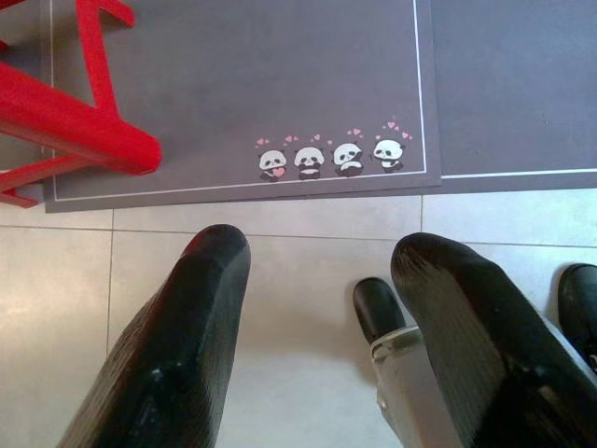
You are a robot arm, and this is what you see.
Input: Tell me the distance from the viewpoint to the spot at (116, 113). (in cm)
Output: ~61.0 centimetres
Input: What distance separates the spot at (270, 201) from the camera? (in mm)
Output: ~675 millimetres
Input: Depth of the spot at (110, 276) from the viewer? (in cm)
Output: ~75.1 centimetres
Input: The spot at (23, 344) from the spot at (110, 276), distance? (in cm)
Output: ~25.7 centimetres
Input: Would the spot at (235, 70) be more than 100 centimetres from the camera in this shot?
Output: no
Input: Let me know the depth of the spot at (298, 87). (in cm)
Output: ~66.6 centimetres
